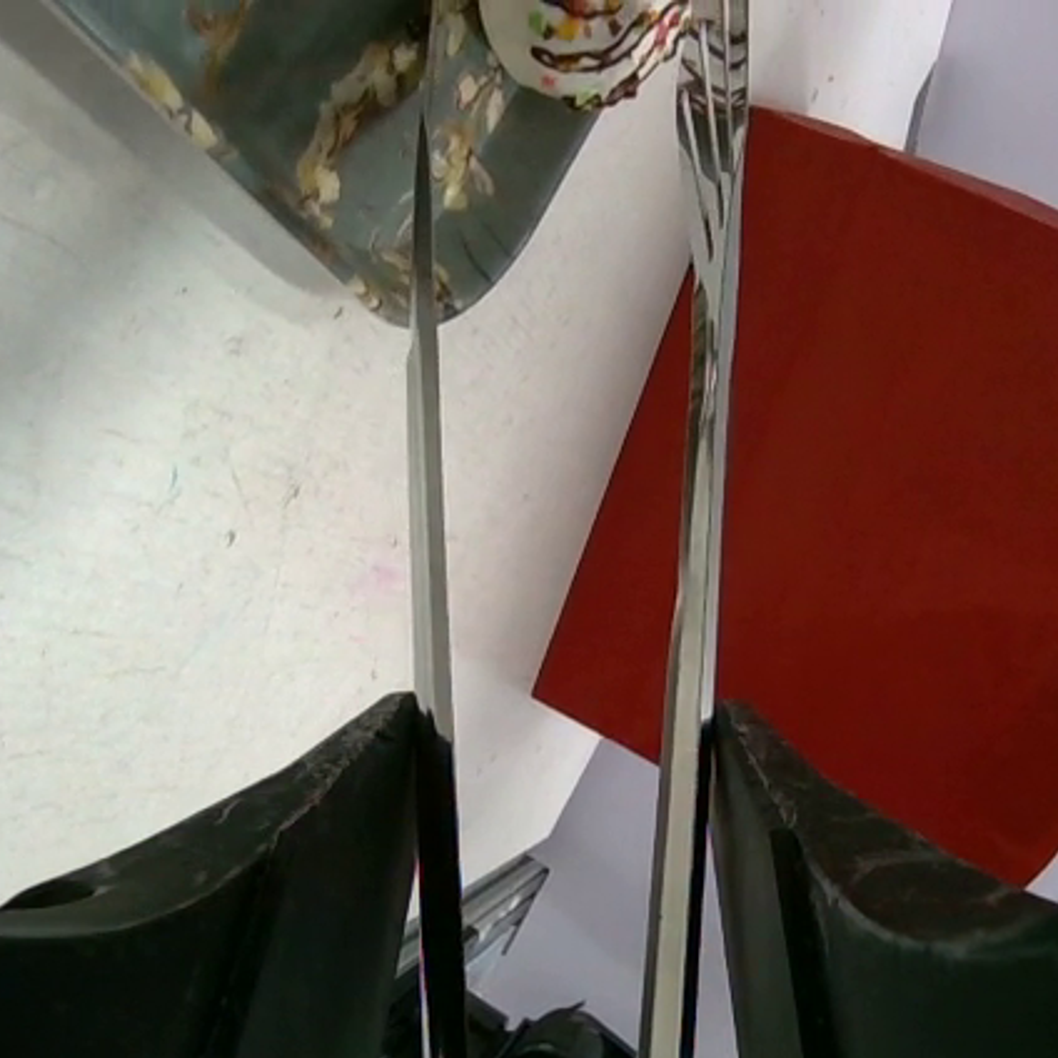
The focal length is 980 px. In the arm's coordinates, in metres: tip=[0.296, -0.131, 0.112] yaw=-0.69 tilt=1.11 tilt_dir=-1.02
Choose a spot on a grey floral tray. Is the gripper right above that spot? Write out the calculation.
Grey floral tray: at (295, 93)
Spot straight below the gripper: (70, 461)
Gap right in the image ≈ 0.070 m
Gap up in the image ≈ 0.025 m
Image right, in the arm's axes = (cos(yaw), sin(yaw)) = (cos(-0.69), sin(-0.69)) = (0.771, -0.637)
Image up, in the arm's axes = (-sin(yaw), cos(yaw)) = (0.637, 0.771)
Move = gap right × image right + gap up × image up = 0.070 × (0.771, -0.637) + 0.025 × (0.637, 0.771) = (0.070, -0.025) m
Target = tip + move = (0.296, -0.131) + (0.070, -0.025) = (0.366, -0.156) m
Length of the move = √(0.070² + (-0.025)²) = 0.074 m
Lined up (within 0.02 m)? 0.074 ≥ 0.02, so no
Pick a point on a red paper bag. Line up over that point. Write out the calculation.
Red paper bag: at (1036, 460)
Spot straight below the gripper: (70, 461)
Gap right in the image ≈ 0.228 m
Gap up in the image ≈ -0.196 m
Image right, in the arm's axes = (cos(yaw), sin(yaw)) = (cos(-0.69), sin(-0.69)) = (0.771, -0.637)
Image up, in the arm's axes = (-sin(yaw), cos(yaw)) = (0.637, 0.771)
Move = gap right × image right + gap up × image up = 0.228 × (0.771, -0.637) + (-0.196) × (0.637, 0.771) = (0.051, -0.296) m
Target = tip + move = (0.296, -0.131) + (0.051, -0.296) = (0.347, -0.427) m
Length of the move = √(0.051² + (-0.296)²) = 0.300 m
Lined up before moving (within 0.02 m)? 0.300 ≥ 0.02, so no
